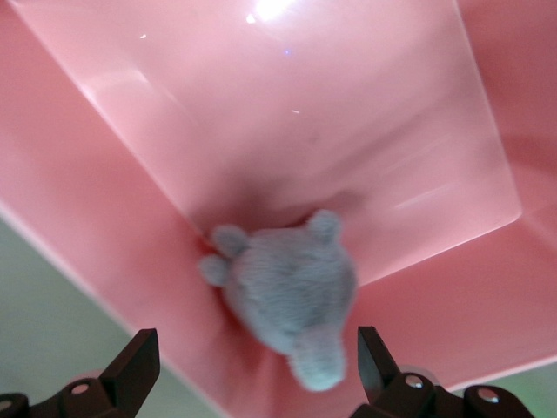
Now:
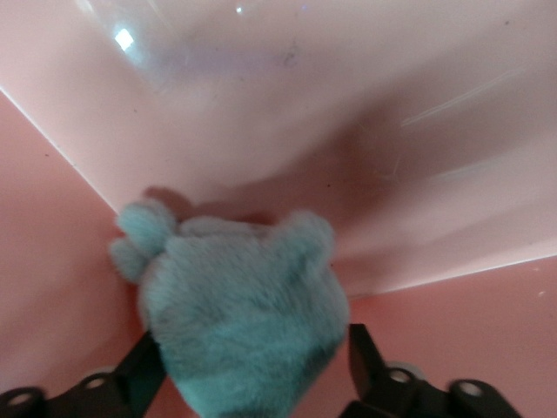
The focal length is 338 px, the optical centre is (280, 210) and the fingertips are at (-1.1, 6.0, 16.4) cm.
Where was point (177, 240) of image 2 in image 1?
[254, 238]
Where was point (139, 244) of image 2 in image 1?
[227, 248]
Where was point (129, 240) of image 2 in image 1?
[217, 250]
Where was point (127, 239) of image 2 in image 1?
[214, 251]
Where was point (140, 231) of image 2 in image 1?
[229, 237]
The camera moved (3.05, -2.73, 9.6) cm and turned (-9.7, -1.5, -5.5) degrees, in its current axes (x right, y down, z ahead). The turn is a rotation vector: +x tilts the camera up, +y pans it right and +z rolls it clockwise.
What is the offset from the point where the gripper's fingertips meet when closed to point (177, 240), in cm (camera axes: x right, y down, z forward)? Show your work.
Same point in image 1: (254, 238)
Lens distortion: small
Without the rotation = (254, 238) rotated by (9.7, 1.5, 5.5) degrees = (263, 179)
Parallax in x = 263 - 177 = 86 px
Pixels from centre = 263 - 280 = -17 px
Depth = (focal length × move right - pixels from centre × move ahead) / parallax = (338 × 3.05 - (-17) × 9.6) / 86 = (1030.9 - (-163.2)) / 86 = 1194.1 / 86 = 13.9 cm
Right of the camera = (x - centre x) × depth / focal length = (177 - 280) × 13.9 / 338 = -4.2 cm
Down from the camera = (y - centre y) × depth / focal length = (240 - 210) × 13.9 / 338 = 1.2 cm
From the fingertips = (right, down, depth) - fingertips = (-4.2, 1.2, 13.9) - (-1.1, 6.0, 16.4) = (-3.1, -4.8, -2.5) cm
Would closing now pinch that exact spot? no
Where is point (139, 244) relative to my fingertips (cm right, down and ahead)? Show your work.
Same point in image 1: (227, 248)
Lens distortion: small
Without the rotation = (227, 248) rotated by (9.7, 1.5, 5.5) degrees = (236, 186)
Parallax in x = 236 - 139 = 97 px
Pixels from centre = 236 - 280 = -44 px
Depth = (focal length × move right - pixels from centre × move ahead) / parallax = (338 × 3.05 - (-44) × 9.6) / 97 = (1030.9 - (-422.4)) / 97 = 1453.3 / 97 = 15.0 cm
Right of the camera = (x - centre x) × depth / focal length = (139 - 280) × 15.0 / 338 = -6.3 cm
Down from the camera = (y - centre y) × depth / focal length = (244 - 210) × 15.0 / 338 = 1.5 cm
From the fingertips = (right, down, depth) - fingertips = (-6.3, 1.5, 15.0) - (-1.1, 6.0, 16.4) = (-5.2, -4.5, -1.4) cm
Would closing now pinch that exact spot? no
